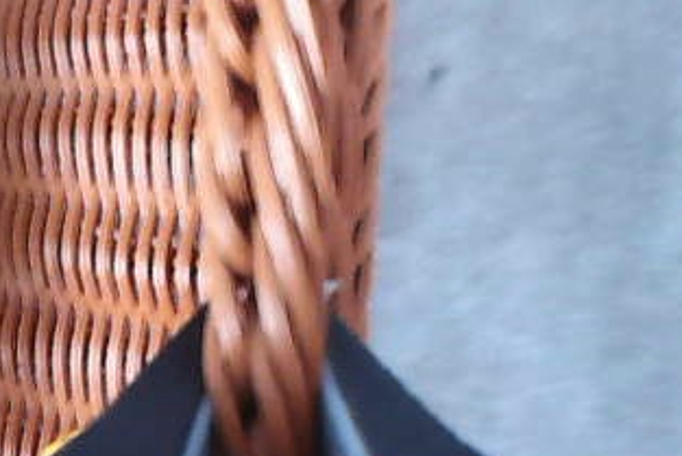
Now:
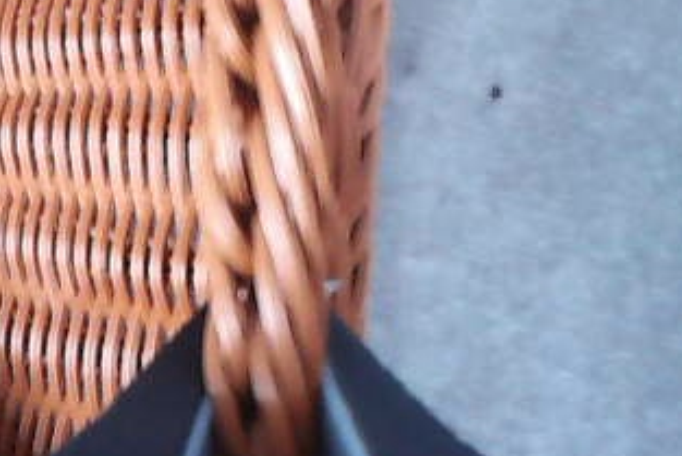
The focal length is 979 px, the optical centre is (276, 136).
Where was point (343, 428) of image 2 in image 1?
on the gripper
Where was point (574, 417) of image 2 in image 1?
[536, 383]
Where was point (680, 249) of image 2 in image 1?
[627, 213]
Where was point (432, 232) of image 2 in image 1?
[394, 214]
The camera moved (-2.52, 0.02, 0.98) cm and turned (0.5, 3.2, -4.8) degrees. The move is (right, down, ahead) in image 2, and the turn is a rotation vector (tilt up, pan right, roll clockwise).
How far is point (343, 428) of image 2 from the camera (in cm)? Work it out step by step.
Match in image 1: it moves with the camera, so can't triangulate
Estimated depth ≈ 9.8 cm
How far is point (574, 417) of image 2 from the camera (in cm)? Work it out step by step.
Match in image 1: (536, 383)
Lens distortion: small
With the camera's turn undone = (536, 383) rotated by (-0.5, -3.2, 4.8) degrees = (457, 407)
Disparity in x = 457 - 574 = -117 px
Pixels from centre = 457 - 276 = 181 px
Depth = (focal length * move right - pixels from centre * move ahead) / disparity = (979 * (-2.52) - 181 * 0.98) / (-117) = (-2467.08 - 177.38) / (-117) = -2644.46 / (-117) = 22.6 cm
